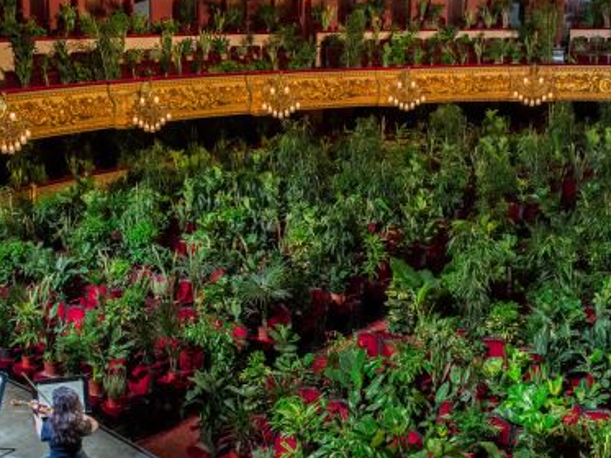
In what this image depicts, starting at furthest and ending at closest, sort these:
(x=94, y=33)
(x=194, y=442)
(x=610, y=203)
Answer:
(x=94, y=33) > (x=610, y=203) > (x=194, y=442)

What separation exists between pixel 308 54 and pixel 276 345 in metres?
13.5

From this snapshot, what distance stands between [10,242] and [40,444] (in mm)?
4637

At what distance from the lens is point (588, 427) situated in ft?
25.5

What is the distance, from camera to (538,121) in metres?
25.7

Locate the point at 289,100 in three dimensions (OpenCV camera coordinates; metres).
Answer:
(-0.43, -3.31, 21.22)

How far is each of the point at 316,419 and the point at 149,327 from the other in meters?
3.13

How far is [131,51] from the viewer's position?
1858cm

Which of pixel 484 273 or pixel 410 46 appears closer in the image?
pixel 484 273

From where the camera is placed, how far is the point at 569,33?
25225mm

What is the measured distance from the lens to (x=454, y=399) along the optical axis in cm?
861

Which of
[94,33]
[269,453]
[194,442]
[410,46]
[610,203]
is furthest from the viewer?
[410,46]

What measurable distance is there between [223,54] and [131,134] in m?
3.15

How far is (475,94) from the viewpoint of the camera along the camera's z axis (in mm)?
23593

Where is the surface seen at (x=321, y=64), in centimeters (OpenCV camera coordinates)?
(45, -461, 2314)

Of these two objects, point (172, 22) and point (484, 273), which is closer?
point (484, 273)

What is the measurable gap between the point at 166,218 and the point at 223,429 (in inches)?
254

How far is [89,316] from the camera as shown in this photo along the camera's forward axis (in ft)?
32.4

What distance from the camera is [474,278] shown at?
10895mm

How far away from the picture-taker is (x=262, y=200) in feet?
49.8

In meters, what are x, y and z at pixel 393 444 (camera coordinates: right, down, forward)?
(0.80, 1.95, 7.47)

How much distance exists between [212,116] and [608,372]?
1338cm

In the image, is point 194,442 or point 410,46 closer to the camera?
point 194,442
